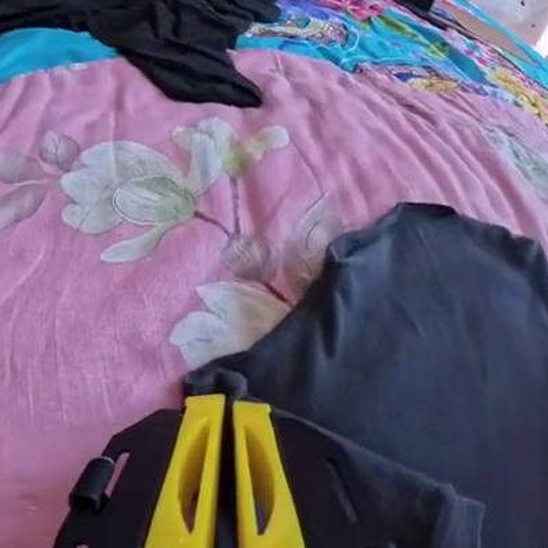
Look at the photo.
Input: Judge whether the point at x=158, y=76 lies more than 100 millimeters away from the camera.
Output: Yes.
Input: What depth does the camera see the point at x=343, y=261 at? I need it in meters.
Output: It's roughly 0.210 meters from the lens.
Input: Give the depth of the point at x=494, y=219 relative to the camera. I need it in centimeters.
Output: Close to 29.9 centimeters.
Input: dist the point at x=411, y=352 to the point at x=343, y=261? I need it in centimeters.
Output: Around 6.1 centimeters.
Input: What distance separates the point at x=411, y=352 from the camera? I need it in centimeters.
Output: It's 20.0 centimeters away.
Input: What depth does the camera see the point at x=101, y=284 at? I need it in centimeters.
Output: About 18.3 centimeters from the camera.
